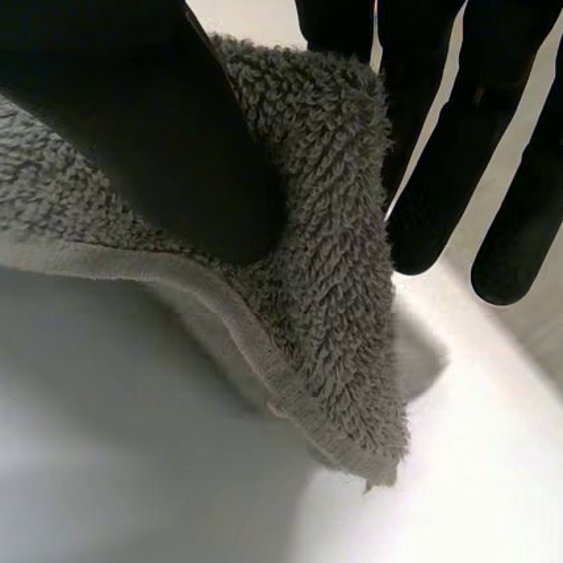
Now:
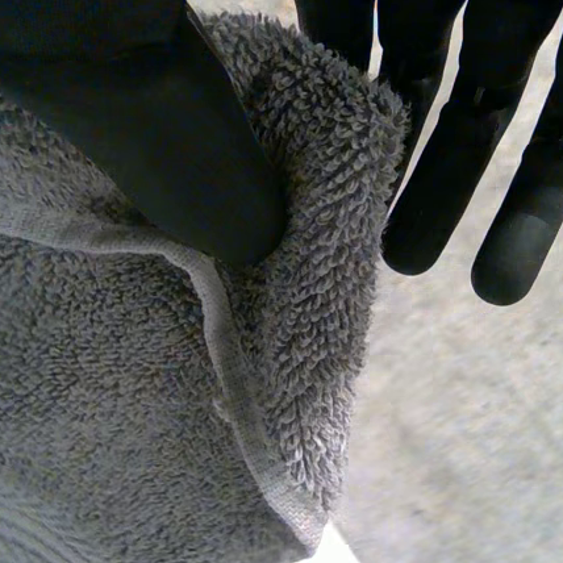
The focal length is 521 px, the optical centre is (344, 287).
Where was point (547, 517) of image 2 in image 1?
out of view
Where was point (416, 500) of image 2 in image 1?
out of view
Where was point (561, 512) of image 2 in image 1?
out of view
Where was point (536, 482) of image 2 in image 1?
out of view
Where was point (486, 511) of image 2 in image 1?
out of view
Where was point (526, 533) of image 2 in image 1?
out of view
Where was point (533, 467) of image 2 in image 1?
out of view
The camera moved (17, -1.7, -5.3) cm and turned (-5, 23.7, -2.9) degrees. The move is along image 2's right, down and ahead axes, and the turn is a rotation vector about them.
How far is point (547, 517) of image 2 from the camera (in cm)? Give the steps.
In image 1: out of view, so can't triangulate
Estimated depth ≈ 63.3 cm
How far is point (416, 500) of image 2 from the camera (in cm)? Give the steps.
In image 1: out of view, so can't triangulate
Estimated depth ≈ 67.1 cm
